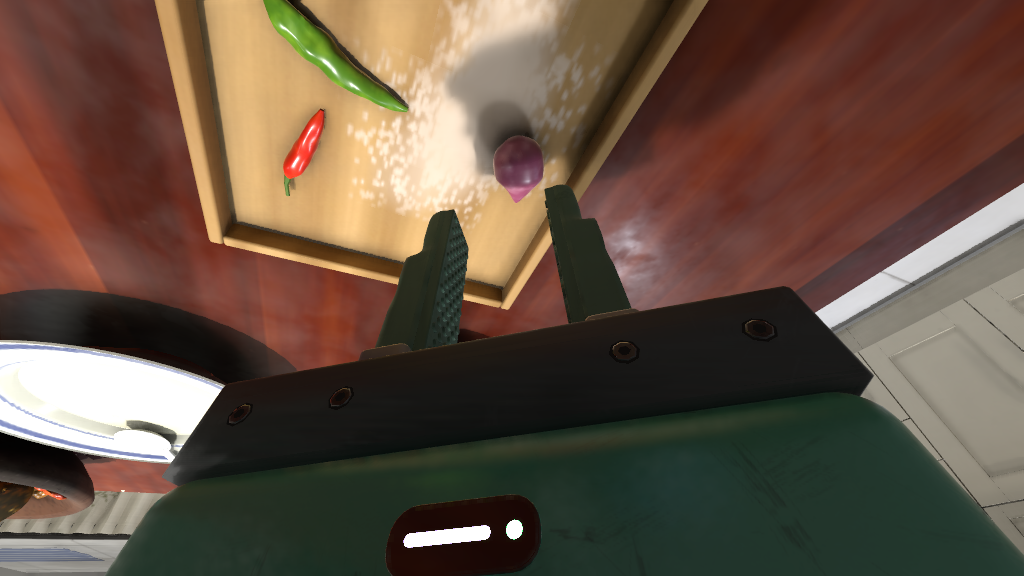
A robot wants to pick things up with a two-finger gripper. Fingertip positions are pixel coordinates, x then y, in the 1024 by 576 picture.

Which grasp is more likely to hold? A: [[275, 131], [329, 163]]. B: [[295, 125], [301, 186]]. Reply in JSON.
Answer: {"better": "A", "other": "slips"}

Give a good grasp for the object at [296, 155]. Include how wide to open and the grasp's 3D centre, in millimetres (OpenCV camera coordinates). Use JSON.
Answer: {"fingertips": [[266, 130], [333, 173]], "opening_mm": 32, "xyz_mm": [-103, -66, 179]}

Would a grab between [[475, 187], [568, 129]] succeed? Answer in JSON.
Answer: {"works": true}

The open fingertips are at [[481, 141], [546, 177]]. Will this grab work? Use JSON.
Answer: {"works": true}

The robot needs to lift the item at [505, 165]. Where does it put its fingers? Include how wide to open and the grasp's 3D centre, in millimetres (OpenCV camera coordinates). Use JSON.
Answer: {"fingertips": [[482, 182], [563, 140]], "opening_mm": 46, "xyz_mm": [5, -64, 185]}

